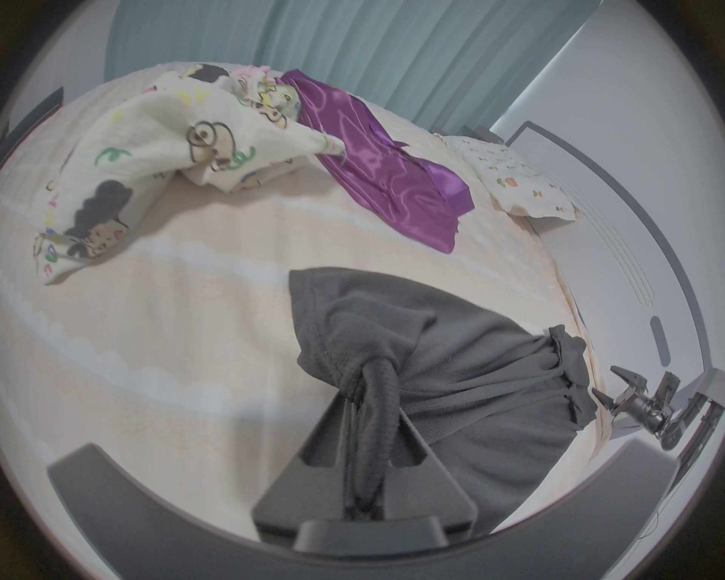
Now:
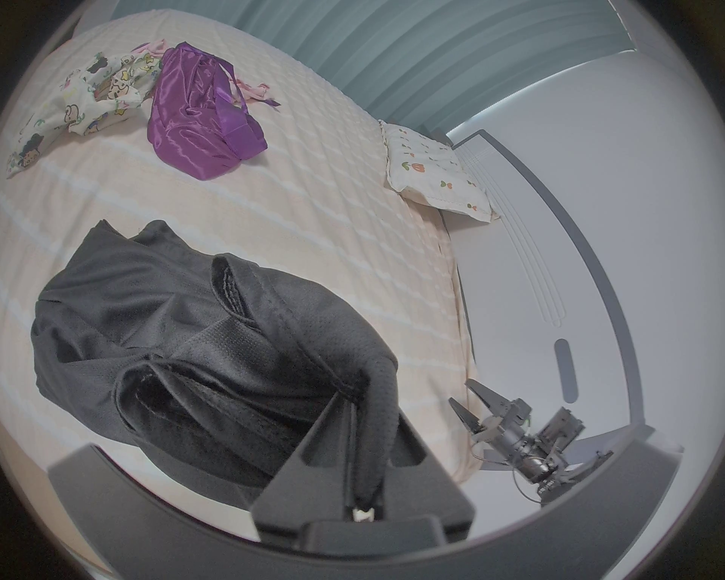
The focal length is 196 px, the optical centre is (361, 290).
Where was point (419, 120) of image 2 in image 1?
[461, 122]
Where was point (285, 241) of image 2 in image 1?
[511, 296]
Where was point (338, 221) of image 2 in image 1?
[512, 262]
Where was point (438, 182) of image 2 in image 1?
[531, 193]
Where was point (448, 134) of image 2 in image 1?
[491, 129]
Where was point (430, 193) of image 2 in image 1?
[527, 205]
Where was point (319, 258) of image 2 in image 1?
[525, 303]
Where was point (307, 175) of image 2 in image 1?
[475, 221]
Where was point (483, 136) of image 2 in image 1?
[533, 128]
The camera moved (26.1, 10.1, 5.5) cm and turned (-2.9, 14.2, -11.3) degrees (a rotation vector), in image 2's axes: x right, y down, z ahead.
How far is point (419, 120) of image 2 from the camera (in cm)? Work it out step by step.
Same point in image 1: (461, 122)
Lens distortion: too large to triangulate
Depth by eye ≈ 112.4 cm
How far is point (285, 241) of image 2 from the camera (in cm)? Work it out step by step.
Same point in image 1: (511, 296)
Lens distortion: too large to triangulate
Depth by eye ≈ 25.4 cm
